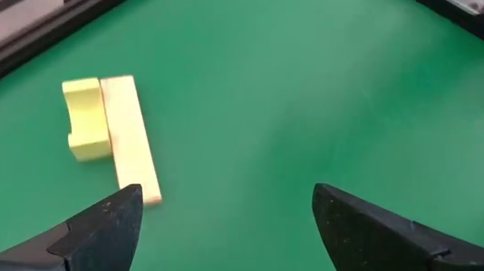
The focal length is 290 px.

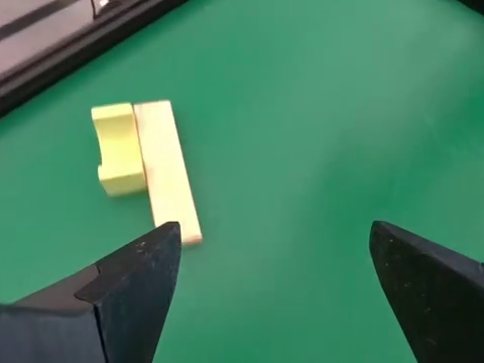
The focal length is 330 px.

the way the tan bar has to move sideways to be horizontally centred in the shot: right.
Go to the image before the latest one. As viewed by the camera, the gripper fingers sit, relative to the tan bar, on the right.
